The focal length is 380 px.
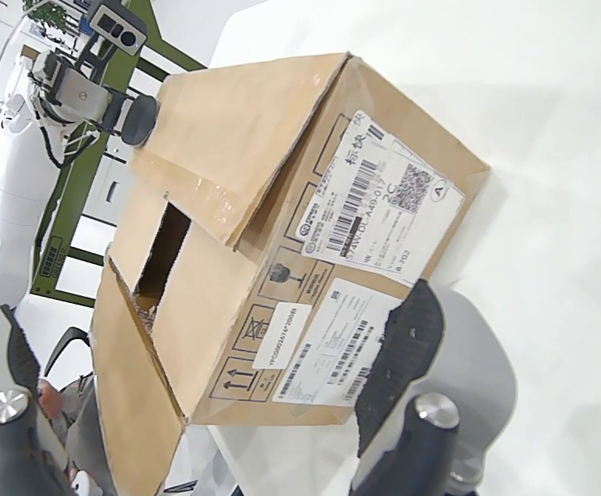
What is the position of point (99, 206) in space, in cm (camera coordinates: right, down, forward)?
(-103.4, -22.7, 175.8)

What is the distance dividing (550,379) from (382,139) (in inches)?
6.99

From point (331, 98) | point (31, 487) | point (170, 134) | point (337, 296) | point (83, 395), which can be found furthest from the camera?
point (83, 395)

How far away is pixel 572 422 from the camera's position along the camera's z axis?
0.23 metres

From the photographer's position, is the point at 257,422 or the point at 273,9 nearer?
the point at 257,422

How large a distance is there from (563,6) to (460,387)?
1.087ft

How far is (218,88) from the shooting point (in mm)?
306

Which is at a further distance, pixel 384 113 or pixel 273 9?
pixel 273 9

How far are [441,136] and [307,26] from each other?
0.39 m

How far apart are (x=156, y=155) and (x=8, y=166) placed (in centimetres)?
27.1

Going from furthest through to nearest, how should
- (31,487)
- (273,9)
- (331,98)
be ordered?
(273,9)
(331,98)
(31,487)

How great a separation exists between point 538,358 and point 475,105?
0.650ft

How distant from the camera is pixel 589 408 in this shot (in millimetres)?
226

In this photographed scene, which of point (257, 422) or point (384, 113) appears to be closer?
point (384, 113)

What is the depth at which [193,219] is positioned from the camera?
261mm

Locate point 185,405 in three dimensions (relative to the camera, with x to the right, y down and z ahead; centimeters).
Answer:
(-7.6, 10.4, 22.8)

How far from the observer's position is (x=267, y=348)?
0.24 metres

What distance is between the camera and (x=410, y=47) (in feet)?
1.30

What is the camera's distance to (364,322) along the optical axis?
28.1 cm

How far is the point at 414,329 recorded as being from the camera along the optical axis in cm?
9.4

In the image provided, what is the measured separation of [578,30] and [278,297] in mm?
276

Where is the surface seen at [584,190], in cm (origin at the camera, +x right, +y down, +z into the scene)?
(17.4, -3.6, 26.1)

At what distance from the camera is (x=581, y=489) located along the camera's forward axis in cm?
21.5
